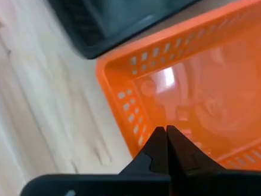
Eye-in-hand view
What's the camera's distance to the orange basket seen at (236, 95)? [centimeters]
Roughly 19.5 centimeters from the viewpoint.
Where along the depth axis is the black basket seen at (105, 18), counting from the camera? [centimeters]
It's 19.3 centimeters away.
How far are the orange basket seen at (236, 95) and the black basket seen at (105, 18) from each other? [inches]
Estimated: 6.1 inches.
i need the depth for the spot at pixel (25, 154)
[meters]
It's 0.200 meters away.
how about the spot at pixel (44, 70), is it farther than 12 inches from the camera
No
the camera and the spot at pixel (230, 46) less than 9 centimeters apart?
No
